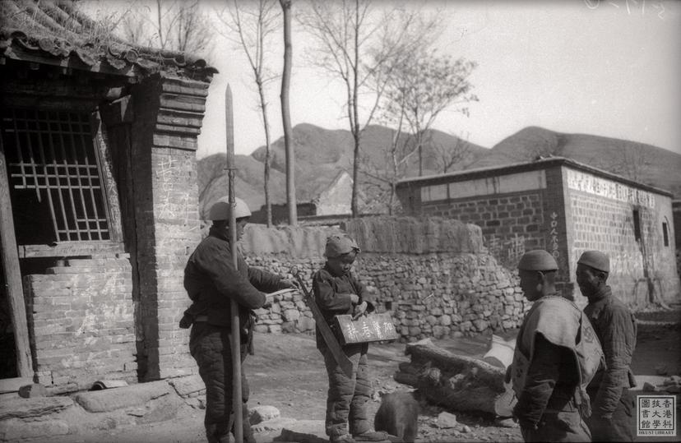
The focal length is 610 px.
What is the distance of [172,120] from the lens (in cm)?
679

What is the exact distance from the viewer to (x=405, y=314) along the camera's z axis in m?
14.6

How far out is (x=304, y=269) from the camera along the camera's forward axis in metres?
13.3

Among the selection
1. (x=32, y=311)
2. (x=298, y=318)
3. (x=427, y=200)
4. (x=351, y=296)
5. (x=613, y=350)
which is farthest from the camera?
(x=427, y=200)

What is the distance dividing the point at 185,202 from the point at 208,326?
2.88 m

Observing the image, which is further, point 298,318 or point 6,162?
point 298,318

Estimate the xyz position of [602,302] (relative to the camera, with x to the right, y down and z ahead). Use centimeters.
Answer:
(193, 60, 448)

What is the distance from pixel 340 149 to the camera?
77062 mm

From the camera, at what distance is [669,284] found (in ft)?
87.0

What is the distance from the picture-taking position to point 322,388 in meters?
9.12

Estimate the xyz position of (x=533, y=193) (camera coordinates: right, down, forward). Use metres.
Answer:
(5.91, -0.86, 18.59)

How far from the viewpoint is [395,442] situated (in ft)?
17.4

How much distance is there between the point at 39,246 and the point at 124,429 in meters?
2.16

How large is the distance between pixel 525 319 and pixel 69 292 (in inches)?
192

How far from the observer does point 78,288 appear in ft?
21.1

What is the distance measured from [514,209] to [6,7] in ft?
51.3

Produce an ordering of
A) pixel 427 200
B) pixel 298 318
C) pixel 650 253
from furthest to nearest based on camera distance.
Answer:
1. pixel 650 253
2. pixel 427 200
3. pixel 298 318

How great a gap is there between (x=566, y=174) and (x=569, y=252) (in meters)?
2.35

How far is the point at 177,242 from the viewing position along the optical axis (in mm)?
6926

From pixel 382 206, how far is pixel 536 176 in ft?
41.0

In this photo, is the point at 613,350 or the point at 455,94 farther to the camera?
the point at 455,94

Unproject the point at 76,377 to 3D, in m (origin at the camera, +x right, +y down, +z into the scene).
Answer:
(-2.75, 1.63, 6.32)

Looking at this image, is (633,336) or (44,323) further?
(44,323)
